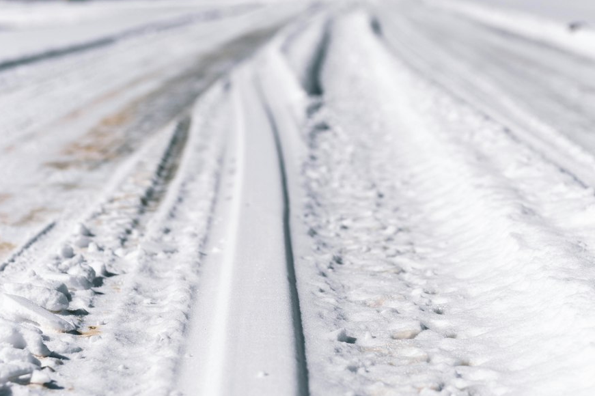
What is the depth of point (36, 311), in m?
3.451
